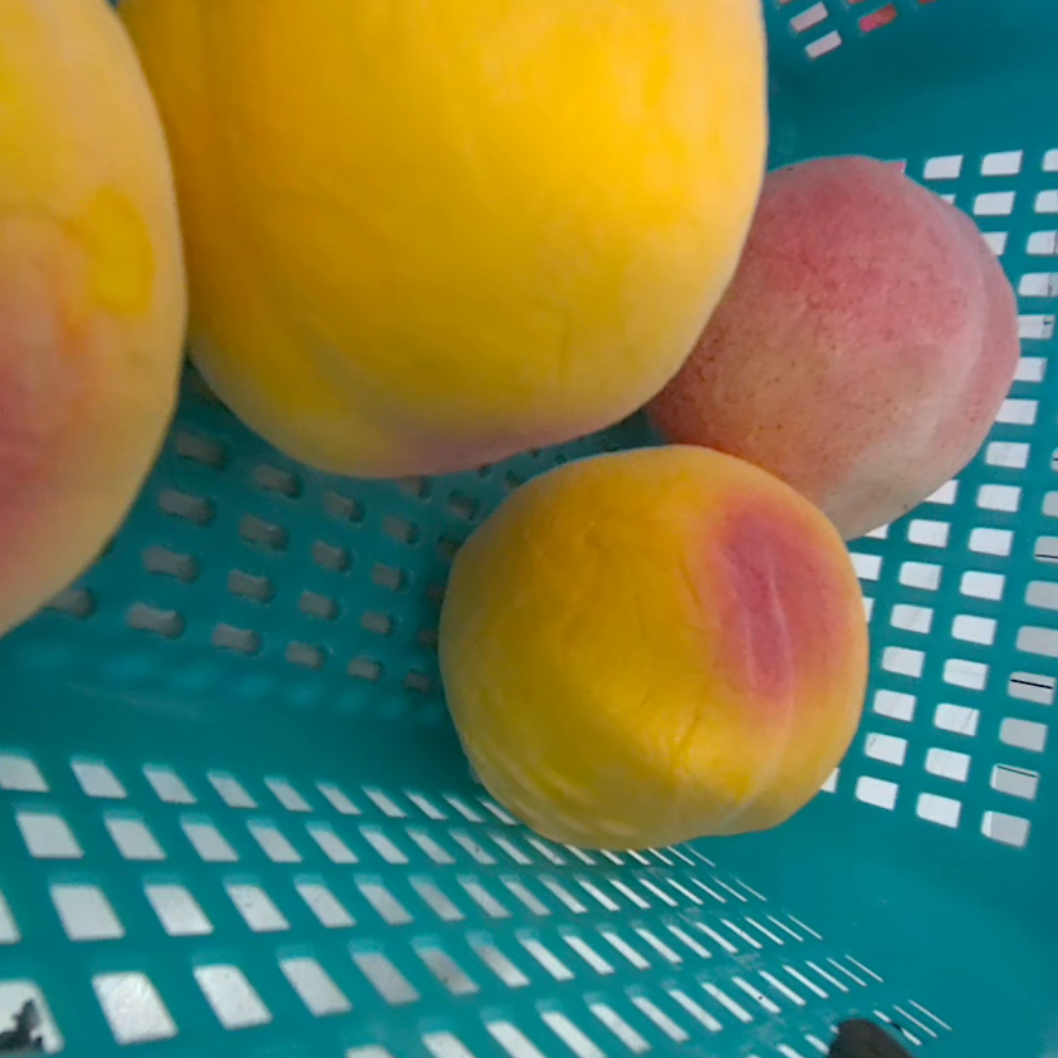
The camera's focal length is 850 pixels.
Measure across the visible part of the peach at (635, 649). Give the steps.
Physical span ~ 6.2 cm
Opposite edges: (442, 680), (863, 613)
Apparent span = sqrt((863 - 442)**2 + (680 - 613)**2) = 426 px
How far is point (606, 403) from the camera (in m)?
0.091
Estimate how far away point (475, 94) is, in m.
0.071
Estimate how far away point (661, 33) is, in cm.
7.4
